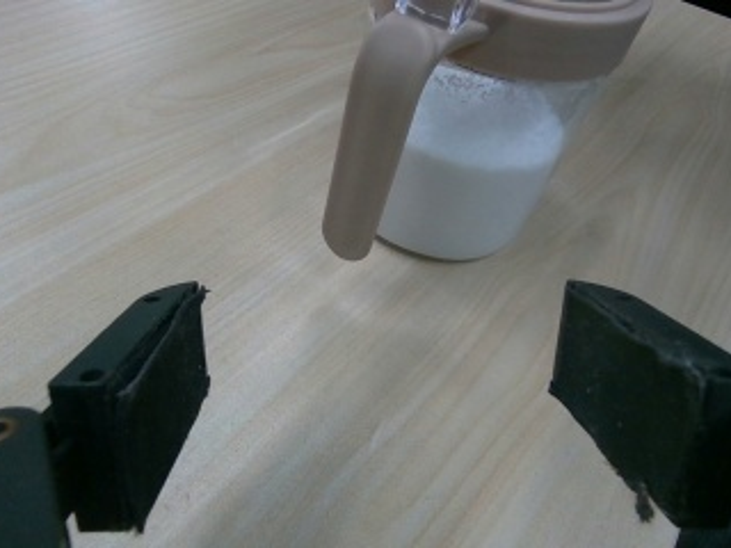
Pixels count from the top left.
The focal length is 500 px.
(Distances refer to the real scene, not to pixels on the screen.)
What's the distance between the spot at (250, 457) and the spot at (428, 377)?
=> That's roughly 60 millimetres.
depth of the spot at (58, 71)
=> The spot at (58, 71) sits about 229 millimetres away.
Which is closer to the camera if you compare the spot at (250, 457) and the spot at (711, 60)?
=> the spot at (250, 457)
What's the camera depth reading for the spot at (556, 261)?
=> Looks like 203 millimetres.
What's the depth of the spot at (588, 478) in this frame?
=> Approximately 146 millimetres.
camera to the spot at (428, 377) longer than camera to the spot at (174, 131)?
=> no
